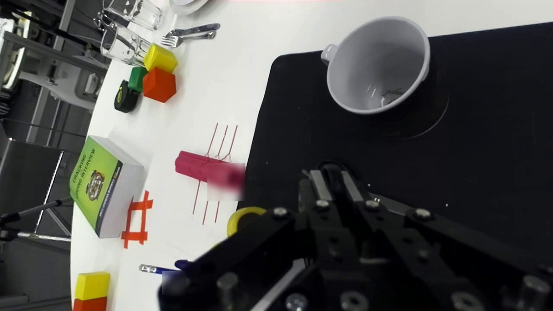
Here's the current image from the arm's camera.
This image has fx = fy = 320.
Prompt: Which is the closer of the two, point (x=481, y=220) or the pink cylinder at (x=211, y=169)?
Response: point (x=481, y=220)

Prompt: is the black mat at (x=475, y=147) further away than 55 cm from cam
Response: no

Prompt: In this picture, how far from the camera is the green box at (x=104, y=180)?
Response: 70.4 cm

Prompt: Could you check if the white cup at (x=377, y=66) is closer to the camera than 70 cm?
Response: yes

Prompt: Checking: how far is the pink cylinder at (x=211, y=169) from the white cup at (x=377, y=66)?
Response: 29.4 cm

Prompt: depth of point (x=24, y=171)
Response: 184.9 cm

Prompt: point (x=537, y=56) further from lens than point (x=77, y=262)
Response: no

